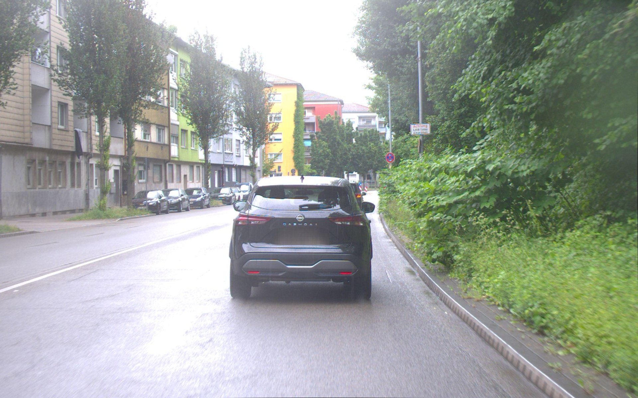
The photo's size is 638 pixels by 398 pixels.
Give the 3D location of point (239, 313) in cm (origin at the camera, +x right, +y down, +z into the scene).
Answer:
(-90, 137, 1323)

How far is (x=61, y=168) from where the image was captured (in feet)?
196

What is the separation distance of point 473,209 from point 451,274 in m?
1.19

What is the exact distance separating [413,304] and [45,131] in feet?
145

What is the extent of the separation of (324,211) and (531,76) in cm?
361

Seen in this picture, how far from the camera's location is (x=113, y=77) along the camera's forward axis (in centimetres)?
5275

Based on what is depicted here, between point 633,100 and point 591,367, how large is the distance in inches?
250

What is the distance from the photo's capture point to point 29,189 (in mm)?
53406

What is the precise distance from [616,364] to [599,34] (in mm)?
7330

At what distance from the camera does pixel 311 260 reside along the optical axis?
1346cm

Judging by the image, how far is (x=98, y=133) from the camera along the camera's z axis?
65.7 meters

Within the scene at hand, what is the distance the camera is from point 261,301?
14.3m

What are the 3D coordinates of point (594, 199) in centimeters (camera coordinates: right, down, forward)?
(473, 8, 1938)

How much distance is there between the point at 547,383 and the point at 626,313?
77cm

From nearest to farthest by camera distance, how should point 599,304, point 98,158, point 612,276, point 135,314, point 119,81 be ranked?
point 599,304 → point 612,276 → point 135,314 → point 119,81 → point 98,158

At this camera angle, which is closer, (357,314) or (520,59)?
(357,314)

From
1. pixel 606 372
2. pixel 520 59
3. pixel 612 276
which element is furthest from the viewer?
pixel 520 59

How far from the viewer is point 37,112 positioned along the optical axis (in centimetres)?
5442

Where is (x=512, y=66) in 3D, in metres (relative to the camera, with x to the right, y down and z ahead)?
(2.84, -1.86, 16.53)

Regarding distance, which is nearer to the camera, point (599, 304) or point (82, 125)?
point (599, 304)

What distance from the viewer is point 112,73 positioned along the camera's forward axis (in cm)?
5278

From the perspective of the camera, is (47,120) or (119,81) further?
(47,120)

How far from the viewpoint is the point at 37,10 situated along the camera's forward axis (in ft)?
122
